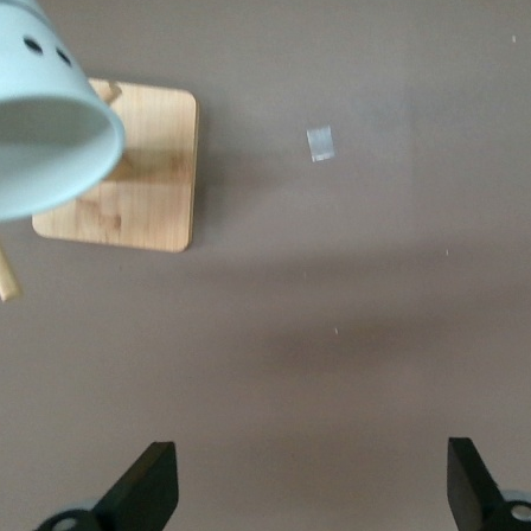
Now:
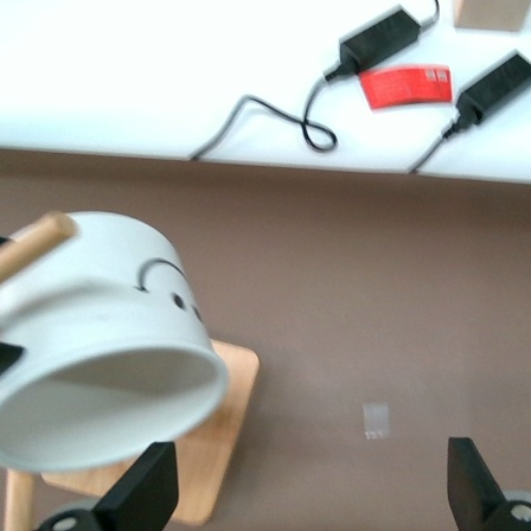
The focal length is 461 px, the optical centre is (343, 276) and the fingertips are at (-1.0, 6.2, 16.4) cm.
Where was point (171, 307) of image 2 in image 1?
[25, 53]
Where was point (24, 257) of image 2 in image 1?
out of view
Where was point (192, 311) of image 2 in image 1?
[56, 54]
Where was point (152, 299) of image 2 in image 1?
out of view
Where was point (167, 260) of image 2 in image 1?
out of view
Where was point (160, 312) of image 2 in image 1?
[15, 60]
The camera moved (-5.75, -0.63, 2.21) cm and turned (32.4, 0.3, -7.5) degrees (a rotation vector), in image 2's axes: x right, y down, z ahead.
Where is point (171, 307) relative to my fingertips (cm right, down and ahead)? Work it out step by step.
In image 1: (25, 53)
Lens distortion: small
With the camera's turn undone = (25, 53) rotated by (-32.4, -0.3, 7.5) degrees = (70, 294)
Disparity in x = 70 - 171 = -101 px
Pixels from centre = 70 - 343 = -273 px
Depth = (focal length · move right - pixels from centre · move ahead) / disparity = (461 · (-5.75) - (-273) · 2.21) / (-101) = (-2650.75 - (-603.33)) / (-101) = -2047.42 / (-101) = 20.3 cm
Right of the camera = (x - centre x) · depth / focal length = (171 - 343) · 20.3 / 461 = -7.6 cm
Down from the camera = (y - centre y) · depth / focal length = (307 - 276) · 20.3 / 461 = 1.4 cm
Offset = (right, down, depth) - fingertips = (-7.6, 1.4, 20.3) - (-1.0, 6.2, 16.4) = (-6.6, -4.8, 3.9) cm
Would the fingertips close on that exact spot? no
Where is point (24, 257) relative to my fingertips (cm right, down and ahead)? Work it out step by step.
In image 1: out of view, so can't triangulate
Depth by eye ≈ 14.7 cm
Right of the camera = (x - centre x) · depth / focal length = (24 - 343) · 14.7 / 461 = -10.2 cm
Down from the camera = (y - centre y) · depth / focal length = (257 - 276) · 14.7 / 461 = -0.6 cm
Offset = (right, down, depth) - fingertips = (-10.2, -0.6, 14.7) - (-1.0, 6.2, 16.4) = (-9.2, -6.8, -1.7) cm
Would the fingertips close on that exact spot? no
